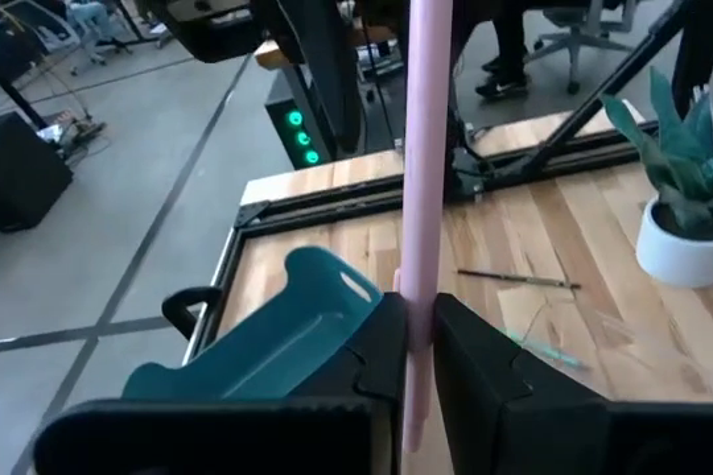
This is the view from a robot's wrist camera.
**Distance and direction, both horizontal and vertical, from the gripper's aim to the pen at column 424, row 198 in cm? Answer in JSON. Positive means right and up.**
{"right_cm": -0.2, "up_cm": 3.2}

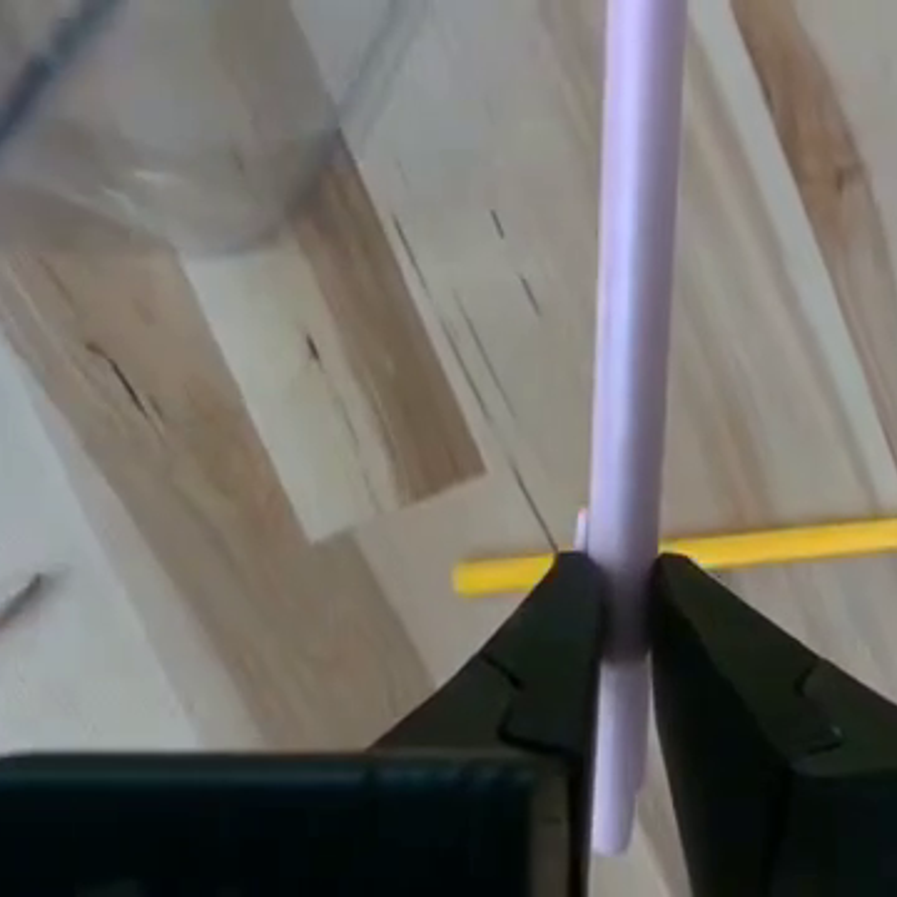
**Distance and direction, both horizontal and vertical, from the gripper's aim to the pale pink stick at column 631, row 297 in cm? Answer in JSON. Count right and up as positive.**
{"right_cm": -0.2, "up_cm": 4.1}

